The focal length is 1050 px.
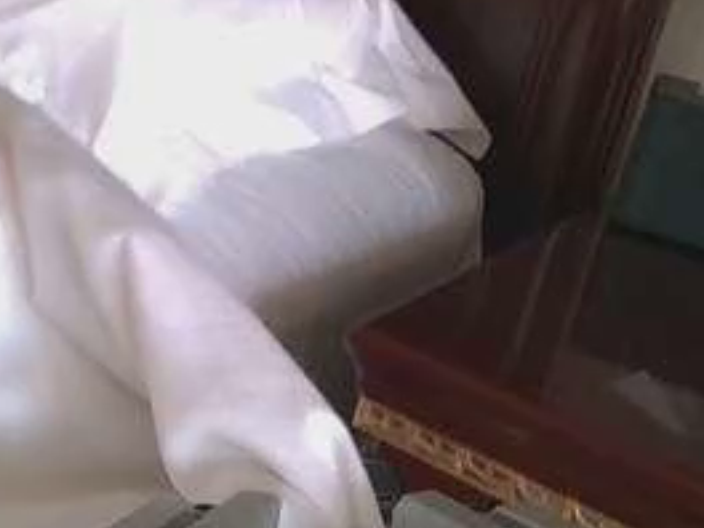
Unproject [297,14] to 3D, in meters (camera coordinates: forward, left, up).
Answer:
(0.686, 0.037, 0.165)

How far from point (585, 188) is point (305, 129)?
0.946 feet

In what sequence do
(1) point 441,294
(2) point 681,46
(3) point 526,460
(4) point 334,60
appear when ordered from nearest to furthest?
(3) point 526,460
(1) point 441,294
(4) point 334,60
(2) point 681,46

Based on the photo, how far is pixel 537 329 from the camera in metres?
0.446

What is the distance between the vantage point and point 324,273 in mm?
575

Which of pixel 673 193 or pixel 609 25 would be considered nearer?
pixel 673 193

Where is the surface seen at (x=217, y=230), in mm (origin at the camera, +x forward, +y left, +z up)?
(527, 69, 17)

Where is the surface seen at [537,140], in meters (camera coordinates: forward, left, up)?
(0.863, -0.149, 0.102)

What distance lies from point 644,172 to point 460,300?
20.4 cm

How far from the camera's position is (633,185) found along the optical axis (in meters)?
0.609

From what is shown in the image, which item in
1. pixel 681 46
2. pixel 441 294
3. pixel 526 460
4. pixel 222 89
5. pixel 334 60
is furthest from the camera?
pixel 681 46

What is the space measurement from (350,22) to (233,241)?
0.285m

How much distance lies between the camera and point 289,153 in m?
0.647

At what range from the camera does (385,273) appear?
25.35 inches

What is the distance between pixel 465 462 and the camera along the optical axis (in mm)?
395

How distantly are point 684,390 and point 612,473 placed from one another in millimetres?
75

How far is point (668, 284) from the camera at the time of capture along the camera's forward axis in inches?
21.45

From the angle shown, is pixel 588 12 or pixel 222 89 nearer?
pixel 222 89

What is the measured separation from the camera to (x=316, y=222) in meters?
0.597

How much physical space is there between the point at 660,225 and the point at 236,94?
25.8 cm

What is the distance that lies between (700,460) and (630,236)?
24.9 cm

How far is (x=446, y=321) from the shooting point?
42.5 centimetres

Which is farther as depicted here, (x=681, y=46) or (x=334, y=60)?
(x=681, y=46)
